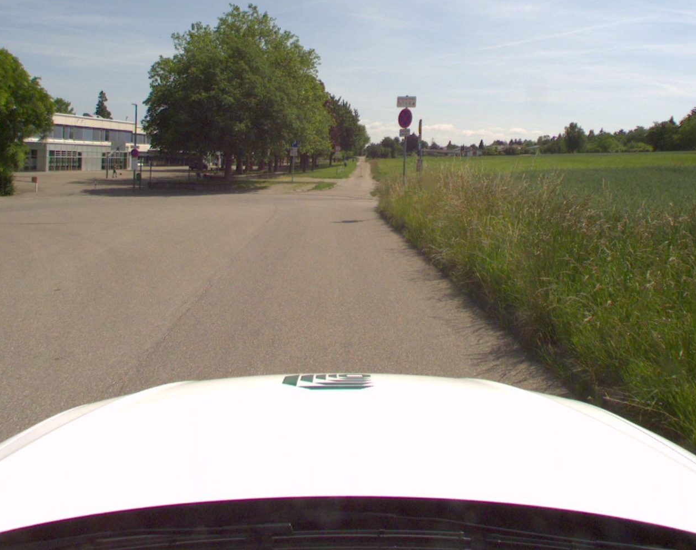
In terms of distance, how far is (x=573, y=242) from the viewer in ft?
16.5

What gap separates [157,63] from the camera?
4815cm

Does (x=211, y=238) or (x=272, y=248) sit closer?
(x=272, y=248)

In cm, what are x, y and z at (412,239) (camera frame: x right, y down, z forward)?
(124, -72, 1069)

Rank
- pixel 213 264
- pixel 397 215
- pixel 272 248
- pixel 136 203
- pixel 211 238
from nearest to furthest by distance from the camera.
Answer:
pixel 213 264, pixel 272 248, pixel 211 238, pixel 397 215, pixel 136 203

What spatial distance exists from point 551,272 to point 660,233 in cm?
85

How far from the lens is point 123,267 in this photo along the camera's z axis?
8.58 metres

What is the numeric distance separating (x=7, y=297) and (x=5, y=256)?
3.94 metres

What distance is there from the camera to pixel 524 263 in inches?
188

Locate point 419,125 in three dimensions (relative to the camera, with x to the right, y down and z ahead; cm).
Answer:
(286, -589, 2115)

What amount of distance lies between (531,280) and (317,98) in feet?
163

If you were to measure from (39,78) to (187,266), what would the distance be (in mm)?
30562

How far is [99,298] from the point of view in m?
6.55

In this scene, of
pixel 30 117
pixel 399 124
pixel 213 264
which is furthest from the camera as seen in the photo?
pixel 30 117

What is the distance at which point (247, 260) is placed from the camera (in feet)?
30.1

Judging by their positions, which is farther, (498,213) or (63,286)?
(63,286)

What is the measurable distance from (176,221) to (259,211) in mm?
4177

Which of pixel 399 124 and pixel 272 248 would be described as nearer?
pixel 272 248

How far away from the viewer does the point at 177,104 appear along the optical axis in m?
38.0

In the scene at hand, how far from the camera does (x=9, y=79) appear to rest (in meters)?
29.8

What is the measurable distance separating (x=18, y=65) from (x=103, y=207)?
16.6 metres

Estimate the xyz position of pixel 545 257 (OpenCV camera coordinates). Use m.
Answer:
(1.80, -0.18, 5.11)

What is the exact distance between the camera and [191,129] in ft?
113
